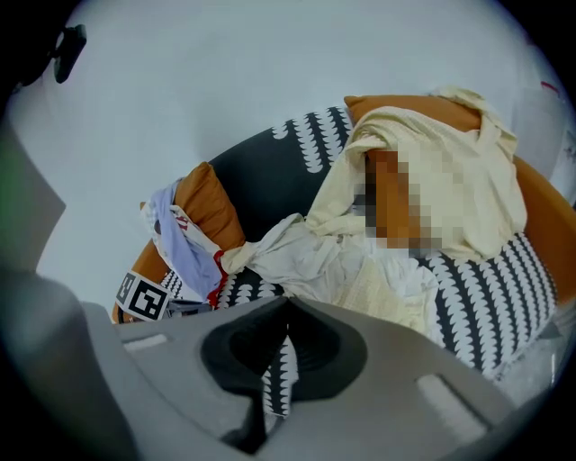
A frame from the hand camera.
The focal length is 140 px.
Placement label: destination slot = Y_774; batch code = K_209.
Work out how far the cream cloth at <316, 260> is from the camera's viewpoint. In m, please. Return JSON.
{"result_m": 0.278}
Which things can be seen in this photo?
The photo shows a sofa with patterned fabric, orange-brown cushions, several pieces of cloth, a black-and-white square marker, and part of a gripper.
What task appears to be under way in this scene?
Possibly picking up or tidying clothes.
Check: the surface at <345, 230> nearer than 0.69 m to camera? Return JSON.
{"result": true}
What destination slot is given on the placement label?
The destination slot is Y_774.
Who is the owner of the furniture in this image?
The photo cannot show that.
